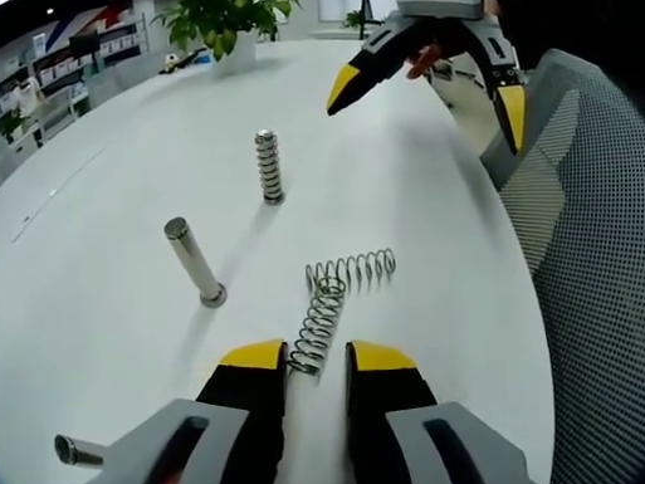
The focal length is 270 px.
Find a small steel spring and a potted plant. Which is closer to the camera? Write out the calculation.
Small steel spring: at (307, 358), depth ≈ 11.8 cm
Potted plant: at (220, 13), depth ≈ 49.9 cm
Compare the depths: 11.8 < 49.9
Answer: small steel spring
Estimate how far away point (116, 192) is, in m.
0.23
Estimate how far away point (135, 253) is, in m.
0.17
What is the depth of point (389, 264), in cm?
15.9
